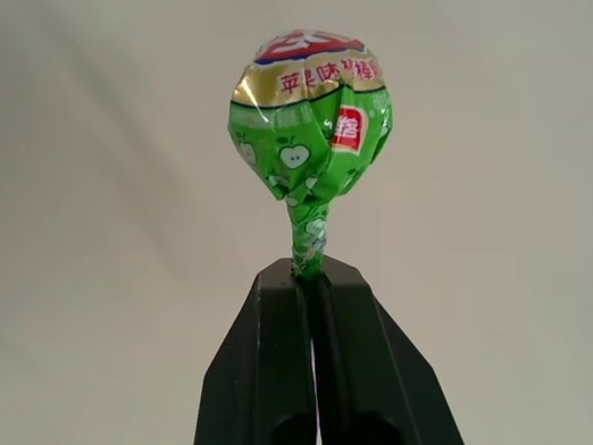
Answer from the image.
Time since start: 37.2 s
**Estimate the distance between the camera and the green-wrapped lollipop at (310, 116). [centimetres] Digits only.**
7.7

**Tell me whether the surface at (395, 326) is closer to the camera than the surface at (116, 125). Reply YES or NO.**
YES.

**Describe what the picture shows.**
A dark gripper holds a lollipop in a shiny green, gold and red wrapper in front of a plain, pale background.

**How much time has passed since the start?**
37.2 seconds have passed since the start.

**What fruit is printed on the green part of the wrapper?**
Small pale apples

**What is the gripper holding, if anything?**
The gripper is holding a wrapped lollipop just below its head.

